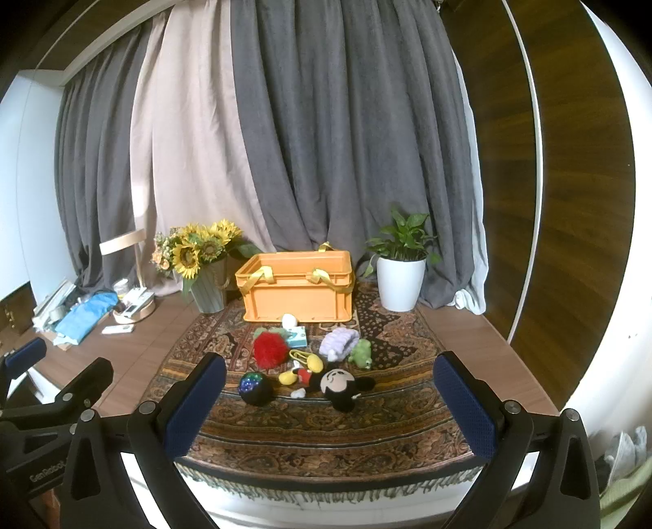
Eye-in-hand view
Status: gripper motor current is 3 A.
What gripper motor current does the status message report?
3 A
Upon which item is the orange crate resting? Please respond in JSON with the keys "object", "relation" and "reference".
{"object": "orange crate", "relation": "on", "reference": "patterned rug"}
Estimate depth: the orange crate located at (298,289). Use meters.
roughly 0.613 meters
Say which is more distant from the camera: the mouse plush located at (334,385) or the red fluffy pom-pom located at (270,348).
the red fluffy pom-pom
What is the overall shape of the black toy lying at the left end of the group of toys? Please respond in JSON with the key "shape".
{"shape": "round"}
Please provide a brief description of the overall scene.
A patterned rug with a fringed edge lies on a wooden surface in front of grey and beige curtains. An orange crate and several small soft toys rest on the rug, with a vase of sunflowers and a potted plant on either side of the crate. Black robotic gripper parts with blue pads are visible in the foreground.
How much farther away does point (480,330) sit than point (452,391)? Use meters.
roughly 0.481 meters
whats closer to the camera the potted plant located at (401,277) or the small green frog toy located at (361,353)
the small green frog toy
